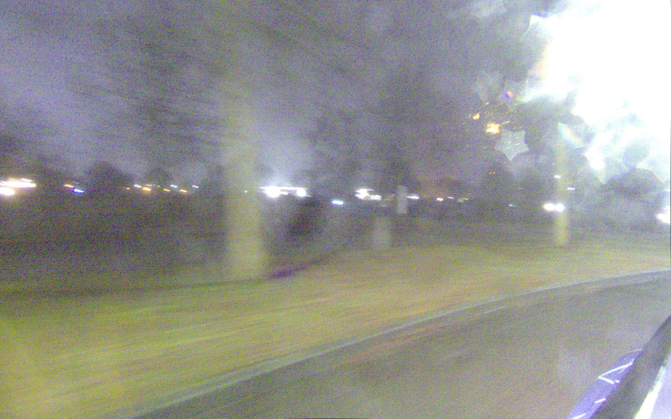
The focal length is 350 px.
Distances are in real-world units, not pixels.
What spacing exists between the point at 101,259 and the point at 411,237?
374 inches

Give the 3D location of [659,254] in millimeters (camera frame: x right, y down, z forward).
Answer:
(10372, 1472, 10959)

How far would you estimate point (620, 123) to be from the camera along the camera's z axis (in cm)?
1128

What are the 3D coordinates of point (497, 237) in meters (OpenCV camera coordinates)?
(6.60, 1.23, 13.78)

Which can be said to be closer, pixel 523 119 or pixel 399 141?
pixel 523 119

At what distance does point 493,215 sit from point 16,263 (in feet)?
96.1

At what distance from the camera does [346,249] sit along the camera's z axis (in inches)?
373

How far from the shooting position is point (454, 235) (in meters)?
13.8

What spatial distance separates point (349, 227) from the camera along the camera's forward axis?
14.5 metres

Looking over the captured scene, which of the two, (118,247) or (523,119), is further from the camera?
(523,119)

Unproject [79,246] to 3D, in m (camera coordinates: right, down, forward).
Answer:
(-6.00, 0.94, 8.28)

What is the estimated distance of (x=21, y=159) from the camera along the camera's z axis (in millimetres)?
28975

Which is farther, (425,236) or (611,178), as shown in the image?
(611,178)

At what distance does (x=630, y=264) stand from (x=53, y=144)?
39.5m

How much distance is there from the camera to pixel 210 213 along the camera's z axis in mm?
17163

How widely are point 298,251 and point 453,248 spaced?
4786mm

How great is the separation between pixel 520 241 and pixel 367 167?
9.02m

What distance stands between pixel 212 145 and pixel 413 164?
11.0 metres

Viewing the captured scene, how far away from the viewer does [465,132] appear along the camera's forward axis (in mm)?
17941

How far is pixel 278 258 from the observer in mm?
7812

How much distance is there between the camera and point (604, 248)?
11581mm

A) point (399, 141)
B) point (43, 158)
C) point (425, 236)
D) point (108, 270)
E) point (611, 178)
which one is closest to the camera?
point (108, 270)

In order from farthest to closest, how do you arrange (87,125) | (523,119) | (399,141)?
(399,141)
(523,119)
(87,125)
